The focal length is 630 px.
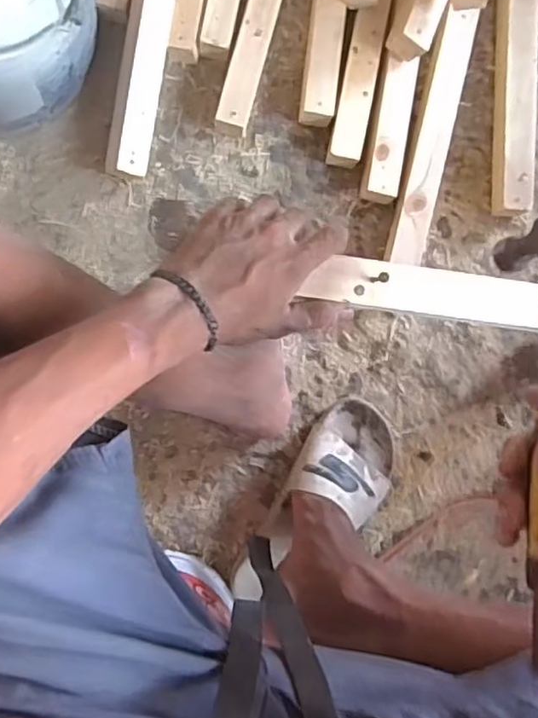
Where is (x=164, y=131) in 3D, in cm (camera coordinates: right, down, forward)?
(-12.2, -26.7, 72.3)

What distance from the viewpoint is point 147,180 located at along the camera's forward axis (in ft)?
2.354

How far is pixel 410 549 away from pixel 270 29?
62.0cm

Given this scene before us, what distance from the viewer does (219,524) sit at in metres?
0.717

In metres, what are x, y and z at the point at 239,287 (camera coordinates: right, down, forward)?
(-0.020, -0.048, 0.415)

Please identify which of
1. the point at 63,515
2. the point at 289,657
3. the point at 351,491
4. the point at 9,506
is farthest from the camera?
the point at 351,491

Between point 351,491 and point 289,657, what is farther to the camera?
point 351,491

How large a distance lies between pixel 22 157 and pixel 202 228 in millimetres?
394

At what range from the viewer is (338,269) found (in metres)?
0.461

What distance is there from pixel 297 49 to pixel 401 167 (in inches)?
7.67

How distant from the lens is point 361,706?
435 millimetres

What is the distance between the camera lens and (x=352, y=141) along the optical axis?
2.336ft

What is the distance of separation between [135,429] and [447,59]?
55.3cm

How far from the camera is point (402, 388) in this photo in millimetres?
742

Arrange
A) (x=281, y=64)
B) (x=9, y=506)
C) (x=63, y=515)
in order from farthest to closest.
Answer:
(x=281, y=64) > (x=63, y=515) > (x=9, y=506)

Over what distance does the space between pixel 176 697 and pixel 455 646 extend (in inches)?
9.16

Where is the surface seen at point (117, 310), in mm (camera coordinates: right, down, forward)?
(-94, -30, 385)

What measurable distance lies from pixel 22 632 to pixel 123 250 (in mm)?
455

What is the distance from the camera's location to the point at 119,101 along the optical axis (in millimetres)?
683

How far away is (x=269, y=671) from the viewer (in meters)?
0.443

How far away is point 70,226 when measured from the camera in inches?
27.97

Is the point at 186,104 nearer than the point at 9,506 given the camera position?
No

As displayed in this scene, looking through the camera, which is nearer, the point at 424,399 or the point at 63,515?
the point at 63,515
